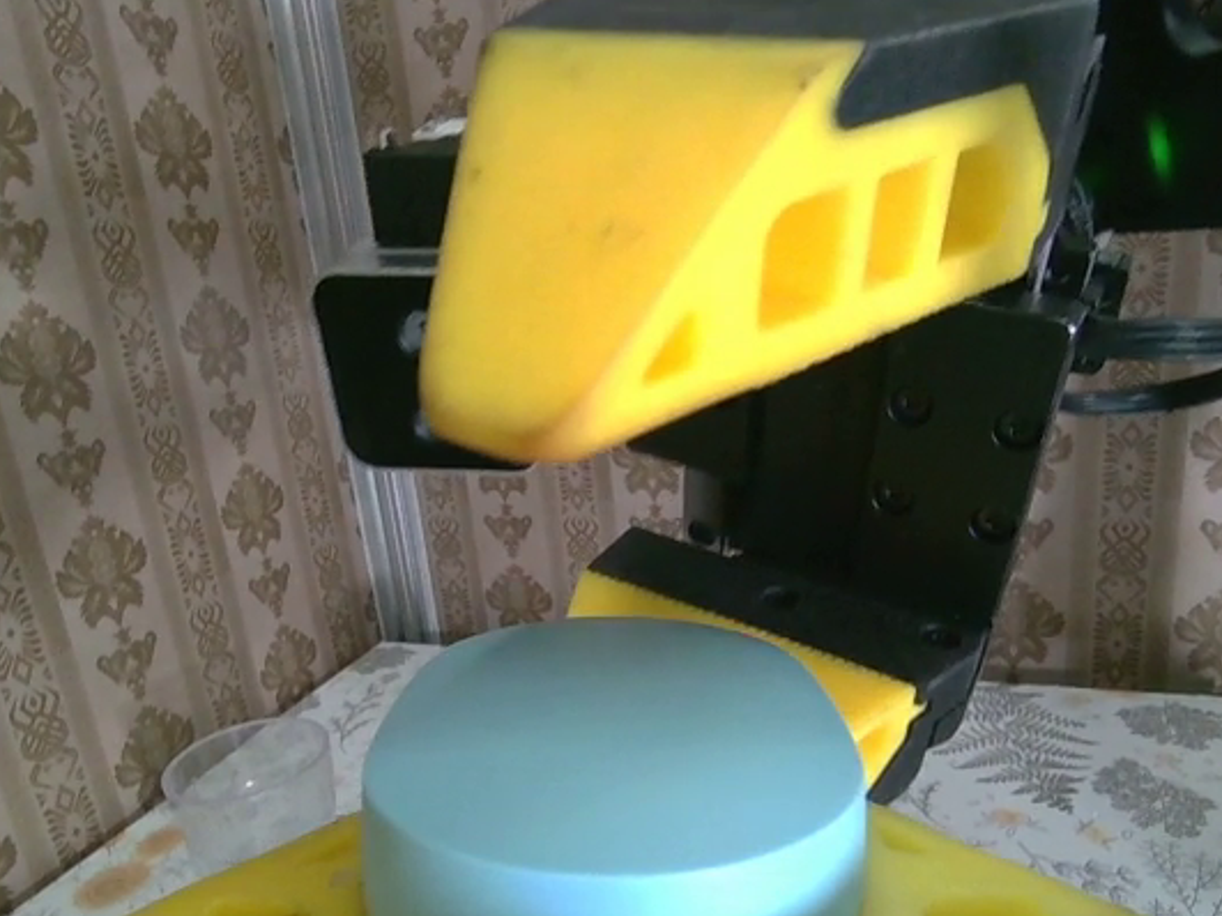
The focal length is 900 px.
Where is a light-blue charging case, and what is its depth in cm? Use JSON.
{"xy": [613, 850], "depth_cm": 5.4}
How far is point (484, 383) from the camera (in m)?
0.068
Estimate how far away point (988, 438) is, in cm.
12.9
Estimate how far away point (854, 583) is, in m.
0.152
